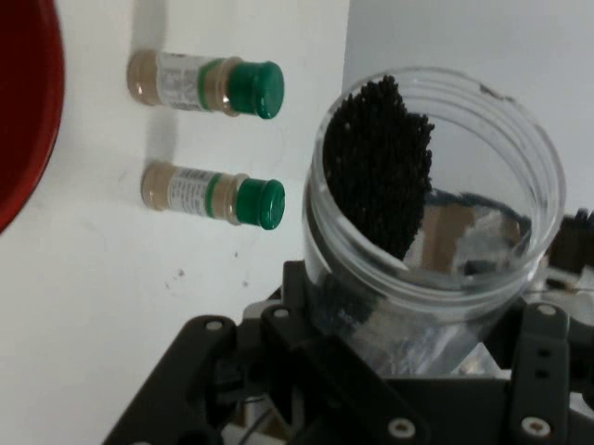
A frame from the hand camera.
closest between point <36, 321> and the bowl seen at <28, 103>:
the bowl seen at <28, 103>
nearer the camera, point <496, 400> or point <290, 276>:
point <496, 400>
nearer the camera, point <54, 73> or point <165, 311>:
point <54, 73>
camera-to-point <237, 256> distance:
573 mm
